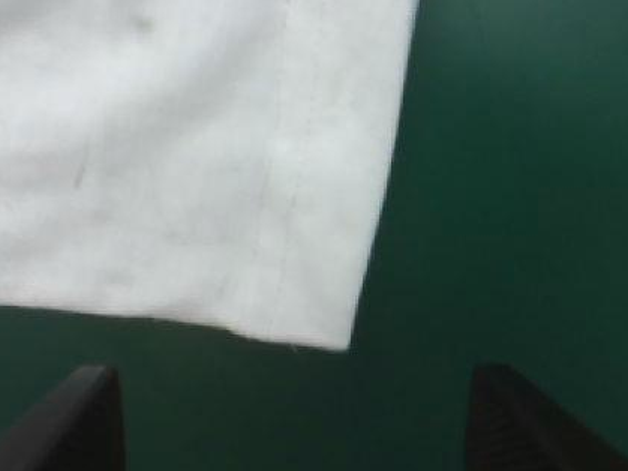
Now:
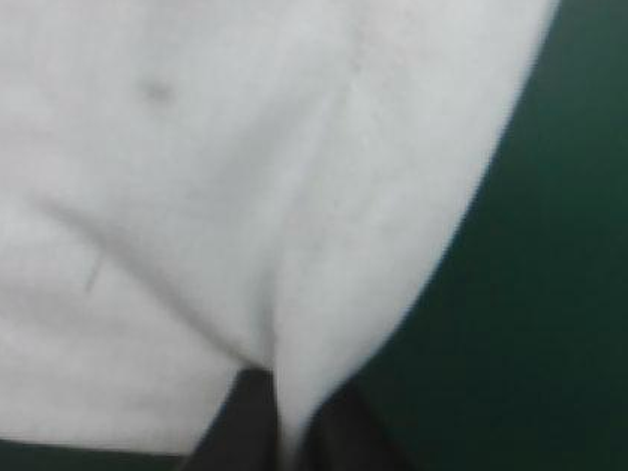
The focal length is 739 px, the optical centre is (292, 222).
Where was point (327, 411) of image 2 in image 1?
on the gripper
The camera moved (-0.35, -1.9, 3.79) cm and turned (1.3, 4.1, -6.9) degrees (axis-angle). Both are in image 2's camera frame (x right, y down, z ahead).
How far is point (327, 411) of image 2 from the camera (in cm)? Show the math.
Match in image 1: it moves with the camera, so can't triangulate
Estimated depth ≈ 9.9 cm
